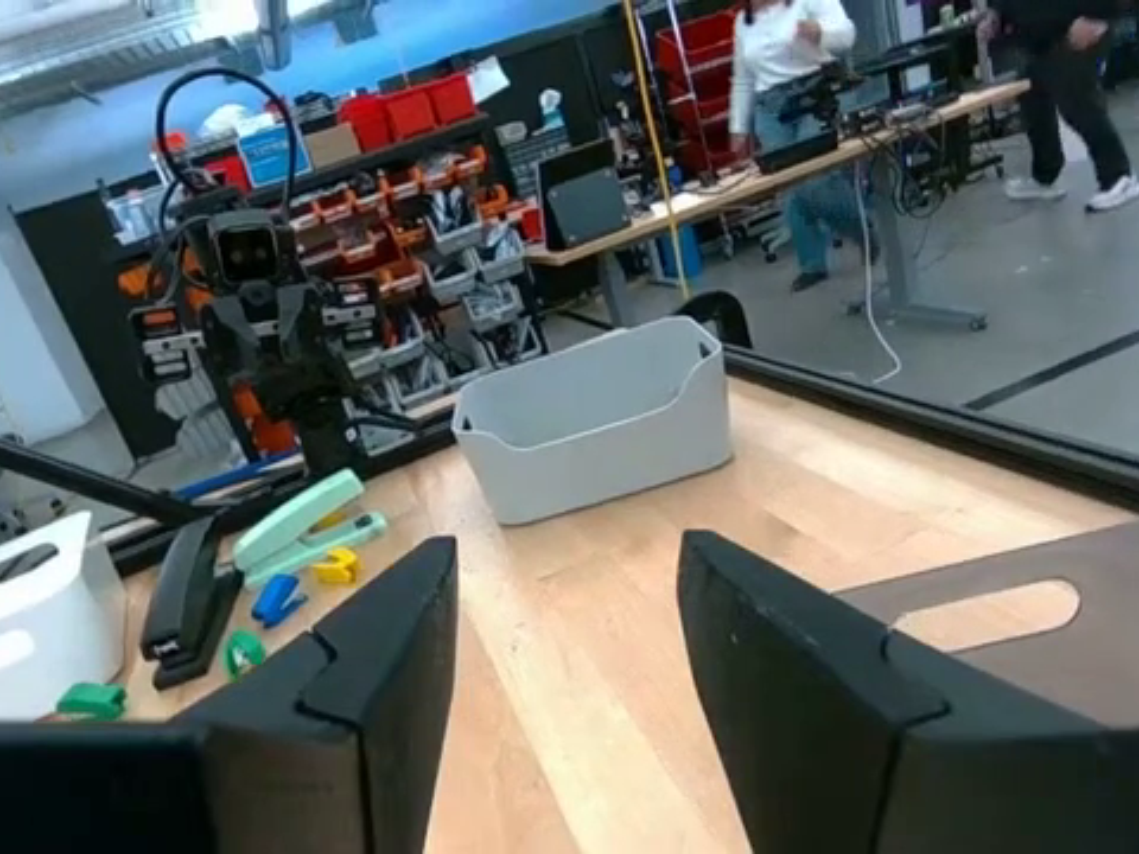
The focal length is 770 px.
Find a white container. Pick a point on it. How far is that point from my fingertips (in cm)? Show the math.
Where the fingertips would meet: pixel (566, 564), depth ≈ 10.9 cm
White container: pixel (596, 390), depth ≈ 64.3 cm
Ahead = object depth - fingertip depth = 64.3 - 10.9 = 53.4 cm
Right of the fingertips ≈ 7.7 cm
Down from the fingertips ≈ -5.5 cm
Straight-line distance = √(ahead² + right² + down²) = √(53.4² + 7.7² + (-5.5)²) = 54.2 cm
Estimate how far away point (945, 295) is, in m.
3.091
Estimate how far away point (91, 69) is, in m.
4.320
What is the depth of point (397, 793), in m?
0.070
